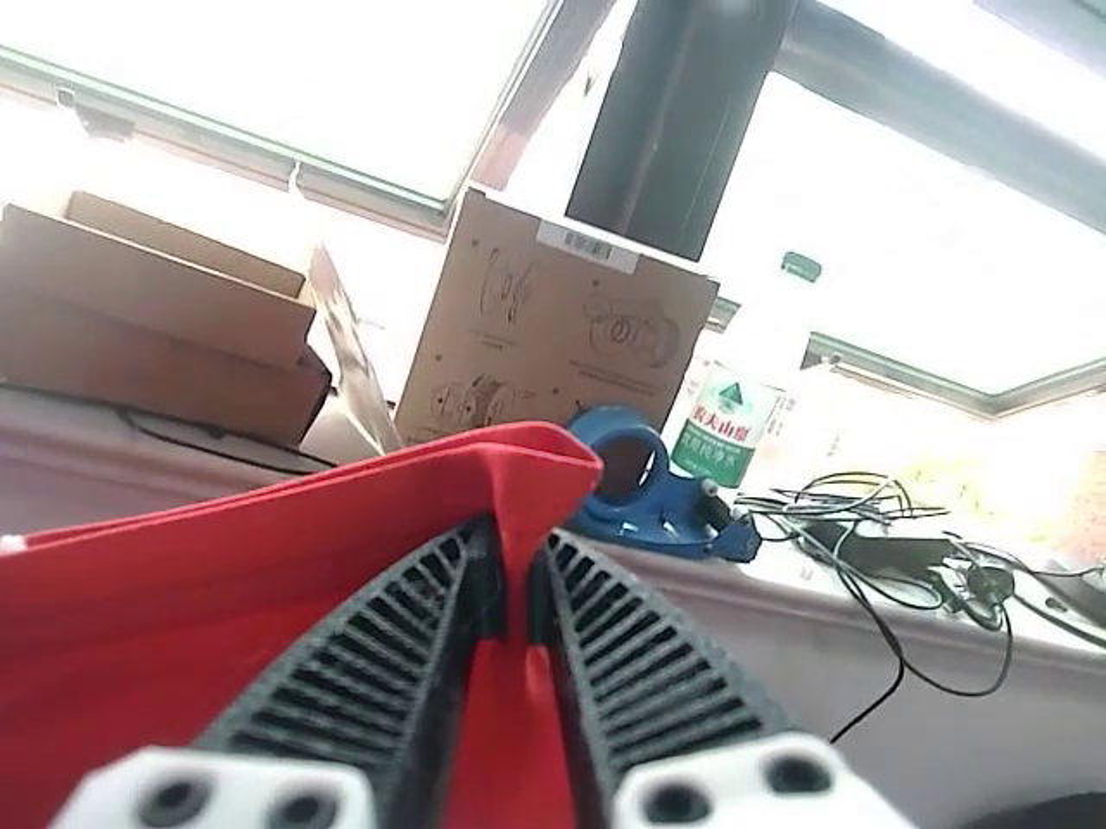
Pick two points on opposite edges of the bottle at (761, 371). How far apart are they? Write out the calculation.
Physical size ≈ 5.7 cm
Opposite edges: (718, 350), (788, 385)
Apparent size = sqrt((788 - 718)^2 + (385 - 350)^2) = 78 px
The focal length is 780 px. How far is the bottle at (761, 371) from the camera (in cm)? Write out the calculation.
Distance from the camera = focal length * physical size / apparent size = 780 * 5.7 / 78 = 57.0 cm
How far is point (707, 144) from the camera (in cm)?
63.9
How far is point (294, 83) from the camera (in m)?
0.830
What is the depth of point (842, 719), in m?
0.591
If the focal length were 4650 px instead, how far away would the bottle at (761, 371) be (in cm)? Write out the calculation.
Distance from the camera = focal length * physical size / apparent size = 4650 * 5.7 / 78 = 339.8 cm
